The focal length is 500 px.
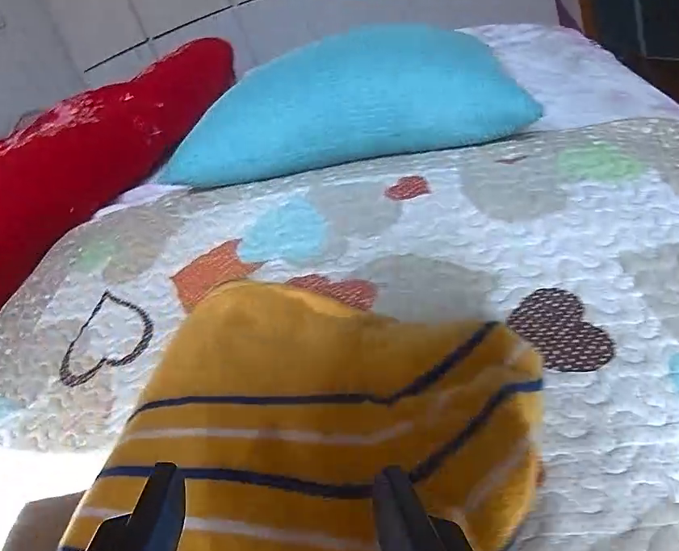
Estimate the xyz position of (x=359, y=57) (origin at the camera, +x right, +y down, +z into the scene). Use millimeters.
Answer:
(28, -245, 520)

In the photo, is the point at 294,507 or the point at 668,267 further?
the point at 668,267

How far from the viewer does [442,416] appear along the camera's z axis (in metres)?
0.182

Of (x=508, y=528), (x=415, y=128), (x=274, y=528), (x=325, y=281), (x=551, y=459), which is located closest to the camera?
(x=508, y=528)

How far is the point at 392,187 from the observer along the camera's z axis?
0.470 m

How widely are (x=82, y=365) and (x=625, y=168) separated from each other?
526 mm

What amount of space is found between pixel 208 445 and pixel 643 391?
0.227 m

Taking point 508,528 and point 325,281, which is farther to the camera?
point 325,281

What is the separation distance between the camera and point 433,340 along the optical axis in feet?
0.755

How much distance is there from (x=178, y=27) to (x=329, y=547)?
2.264 metres

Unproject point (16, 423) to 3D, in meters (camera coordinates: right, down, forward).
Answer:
(-0.284, 0.125, 0.356)

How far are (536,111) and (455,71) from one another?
0.093 metres

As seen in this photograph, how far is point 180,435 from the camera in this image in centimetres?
20.6

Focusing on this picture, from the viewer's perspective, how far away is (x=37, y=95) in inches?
71.17

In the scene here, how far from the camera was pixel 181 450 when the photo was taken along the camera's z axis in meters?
0.198

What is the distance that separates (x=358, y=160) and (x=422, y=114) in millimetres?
94

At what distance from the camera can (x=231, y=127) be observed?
55.0 centimetres

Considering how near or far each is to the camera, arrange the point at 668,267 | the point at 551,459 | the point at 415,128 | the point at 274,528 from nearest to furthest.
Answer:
the point at 274,528 → the point at 551,459 → the point at 668,267 → the point at 415,128

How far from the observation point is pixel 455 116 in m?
0.484

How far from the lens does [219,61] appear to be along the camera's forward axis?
3.747 feet

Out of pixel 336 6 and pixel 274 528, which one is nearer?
pixel 274 528

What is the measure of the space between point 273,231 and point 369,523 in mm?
354

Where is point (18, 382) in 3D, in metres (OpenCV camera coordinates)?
(-0.313, 0.098, 0.405)
